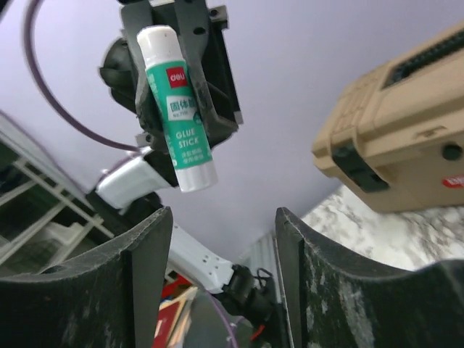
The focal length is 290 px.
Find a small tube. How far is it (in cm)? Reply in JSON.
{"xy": [167, 69], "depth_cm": 12.3}
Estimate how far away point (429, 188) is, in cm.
46.5
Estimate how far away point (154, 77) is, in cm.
12.4
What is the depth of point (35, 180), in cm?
241.4
